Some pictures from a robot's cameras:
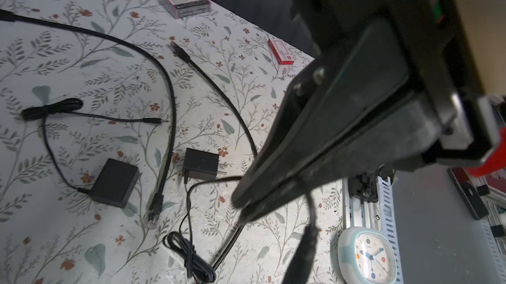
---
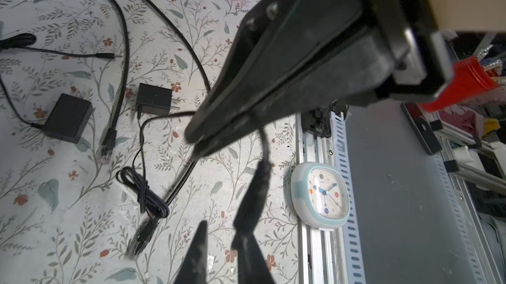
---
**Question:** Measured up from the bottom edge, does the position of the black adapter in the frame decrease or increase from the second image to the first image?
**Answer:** decrease

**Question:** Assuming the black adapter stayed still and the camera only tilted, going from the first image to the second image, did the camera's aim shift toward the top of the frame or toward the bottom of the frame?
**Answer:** toward the bottom of the frame

